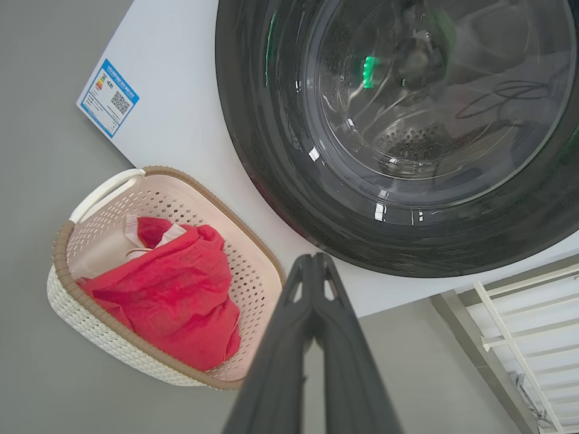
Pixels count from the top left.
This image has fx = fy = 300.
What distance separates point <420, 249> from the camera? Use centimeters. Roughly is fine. Point <420, 249> sits about 38 cm away.
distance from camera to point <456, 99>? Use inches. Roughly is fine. Roughly 12 in from the viewpoint.
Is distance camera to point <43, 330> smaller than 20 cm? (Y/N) N
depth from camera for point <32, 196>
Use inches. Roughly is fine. It's roughly 16 in from the lens.
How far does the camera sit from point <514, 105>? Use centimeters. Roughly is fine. The depth is 28 cm.
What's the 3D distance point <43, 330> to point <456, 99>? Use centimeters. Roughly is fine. It's about 53 cm.
